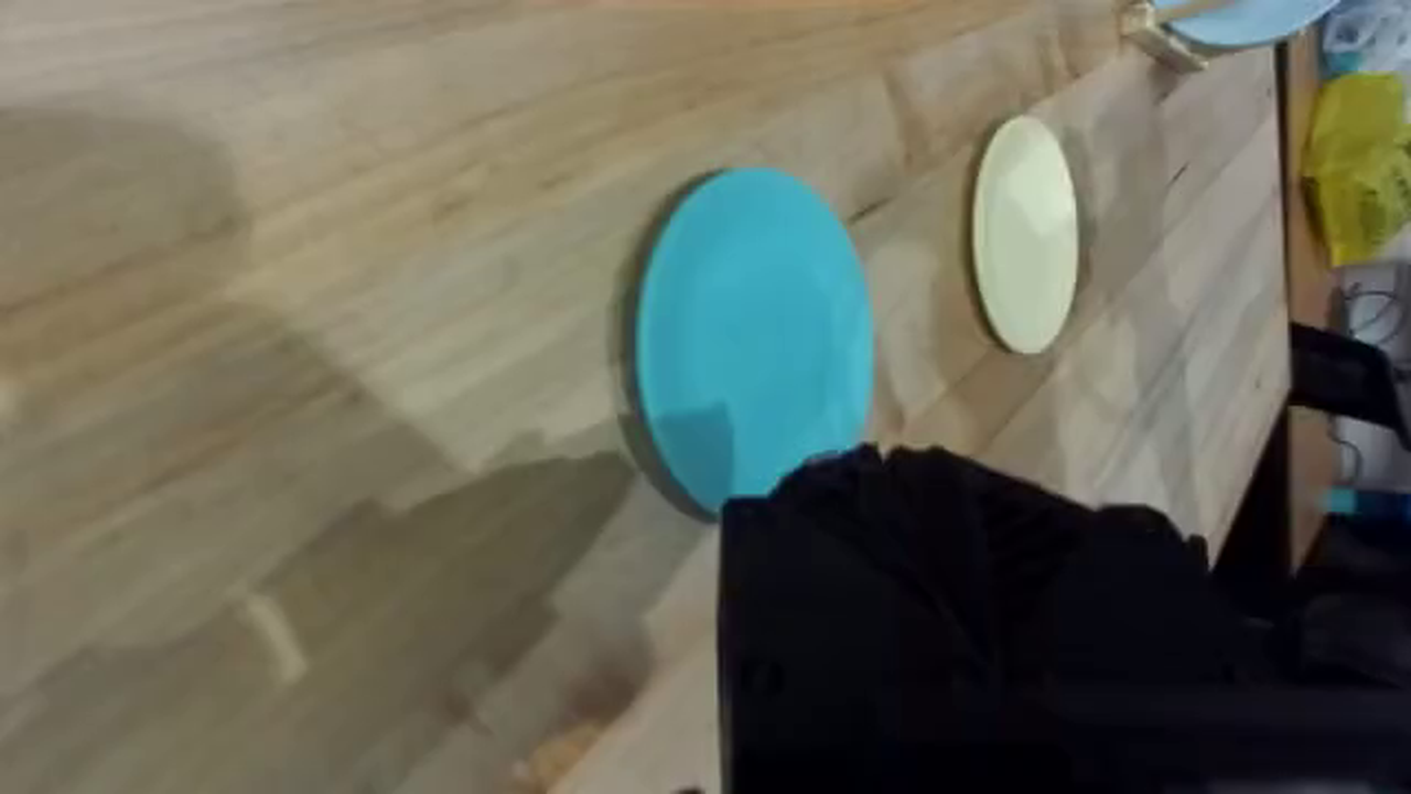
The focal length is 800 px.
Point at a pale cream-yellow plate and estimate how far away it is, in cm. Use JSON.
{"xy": [1026, 201], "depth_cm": 40.5}
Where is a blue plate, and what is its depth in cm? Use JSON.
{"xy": [752, 312], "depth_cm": 26.2}
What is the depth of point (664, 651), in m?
0.24
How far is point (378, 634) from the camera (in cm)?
18.1
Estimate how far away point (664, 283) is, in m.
0.23
